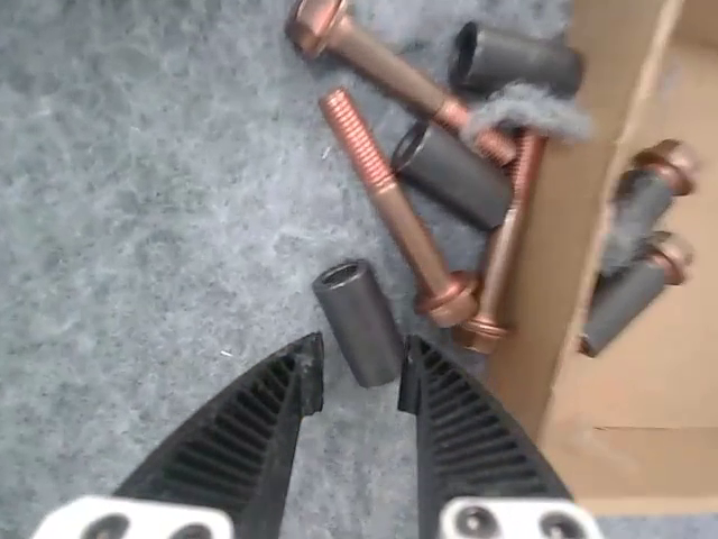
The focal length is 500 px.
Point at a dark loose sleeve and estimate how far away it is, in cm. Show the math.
Pixel: (357, 323)
Endpoints: (337, 265), (390, 382)
Apparent size = √((390 - 337)² + (382 - 265)²) = 128 px
True size ≈ 3.9 cm
Depth = focal length · true size / apparent size = 500 · 3.9 / 128 = 15.2 cm
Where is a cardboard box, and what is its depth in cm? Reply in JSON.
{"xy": [578, 212], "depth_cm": 13.9}
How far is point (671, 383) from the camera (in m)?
0.20
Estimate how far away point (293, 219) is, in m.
0.15
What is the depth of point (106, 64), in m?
0.13
